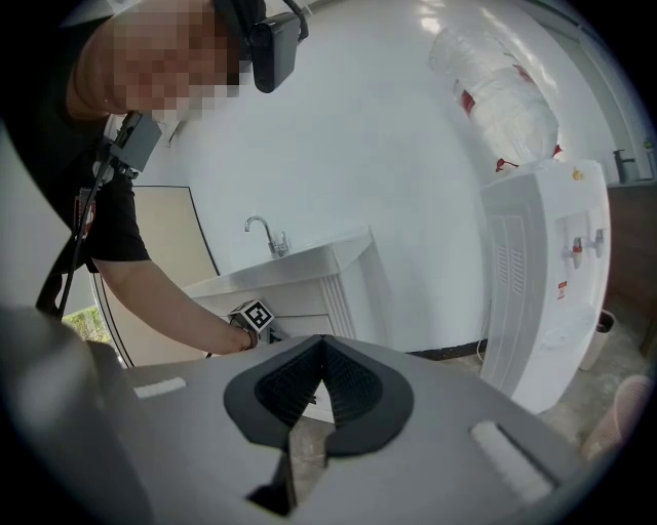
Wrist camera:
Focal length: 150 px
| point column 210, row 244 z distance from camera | 48 inches |
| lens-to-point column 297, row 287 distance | 13 inches |
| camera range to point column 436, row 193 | 22 inches |
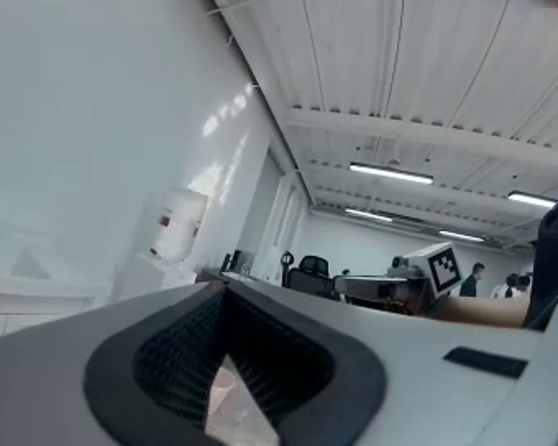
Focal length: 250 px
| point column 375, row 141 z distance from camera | 133 inches |
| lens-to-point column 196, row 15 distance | 53 inches |
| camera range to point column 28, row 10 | 17 inches |
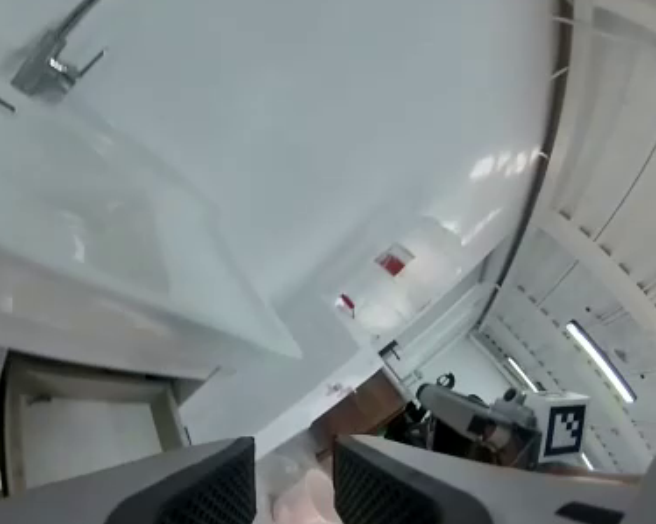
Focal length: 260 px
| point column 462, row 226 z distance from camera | 71 inches |
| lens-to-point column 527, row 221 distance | 98 inches |
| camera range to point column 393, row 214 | 49 inches |
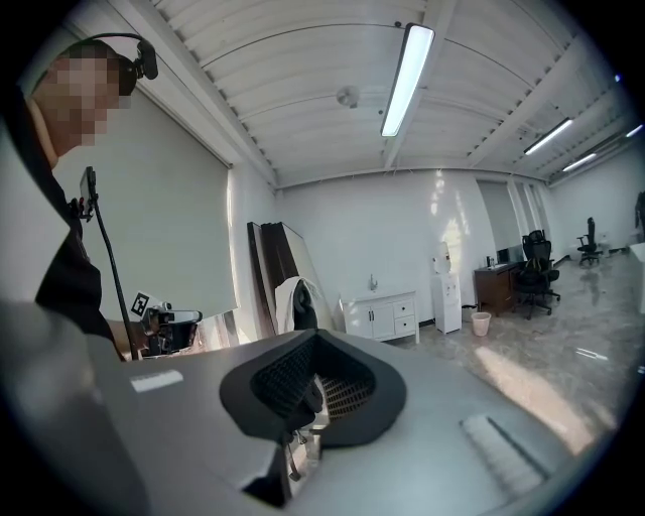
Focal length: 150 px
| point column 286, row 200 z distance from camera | 105 inches |
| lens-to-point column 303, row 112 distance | 54 inches |
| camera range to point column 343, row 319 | 92 inches |
